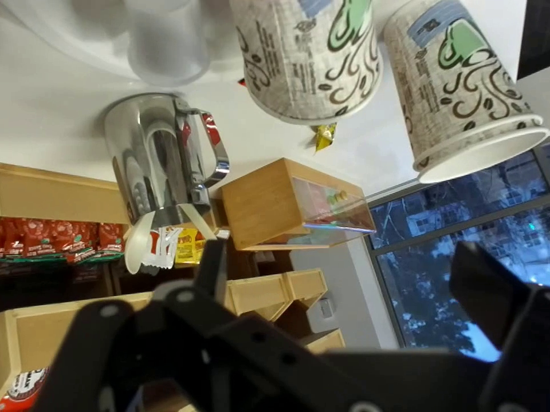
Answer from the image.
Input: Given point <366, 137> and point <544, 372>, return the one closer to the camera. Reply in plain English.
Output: Point <544, 372> is closer to the camera.
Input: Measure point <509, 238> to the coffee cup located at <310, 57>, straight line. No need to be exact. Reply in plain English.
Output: Estimated: 3128 mm.
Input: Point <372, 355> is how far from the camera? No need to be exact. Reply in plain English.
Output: Around 97 mm.
